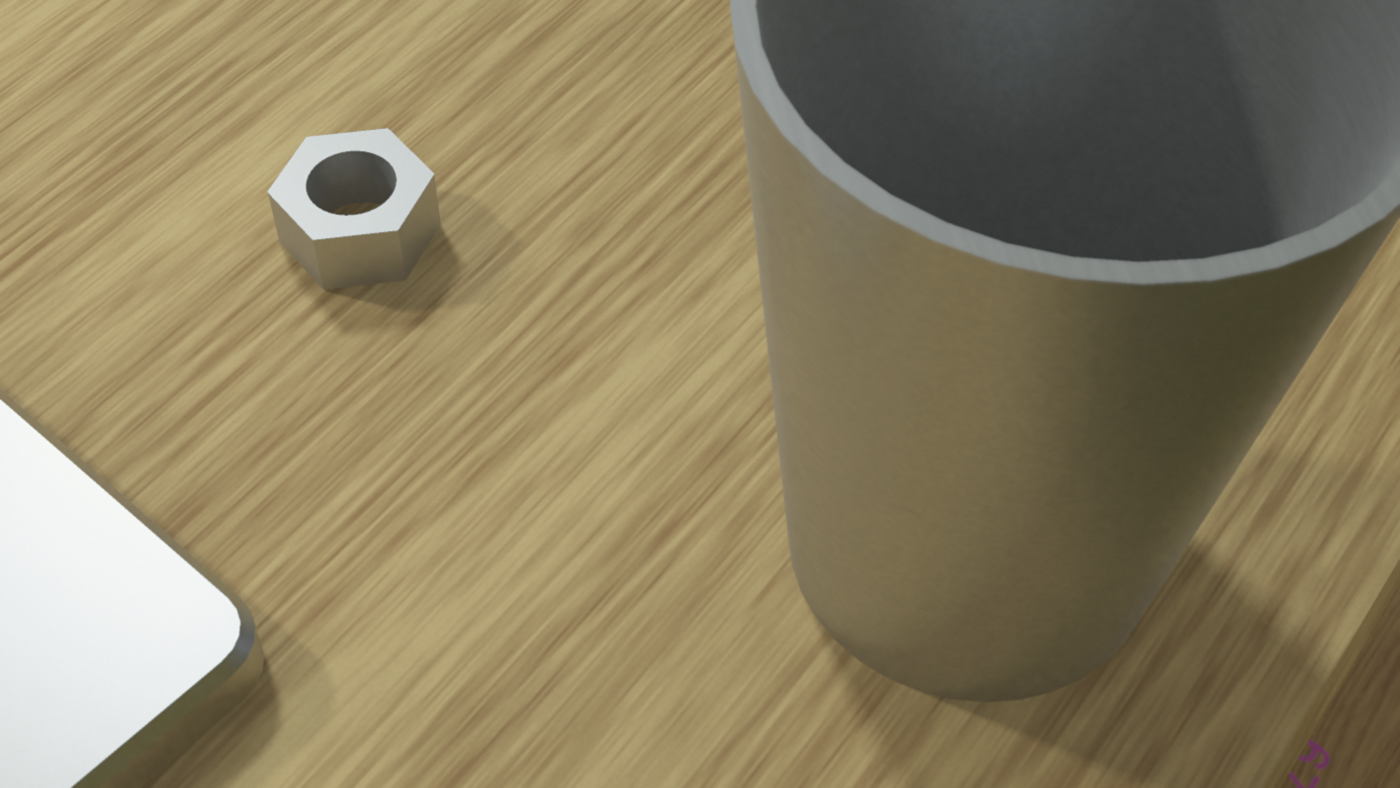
gripper aperture needed for the nut?
29 millimetres
What is the depth value of the nut?
351 millimetres
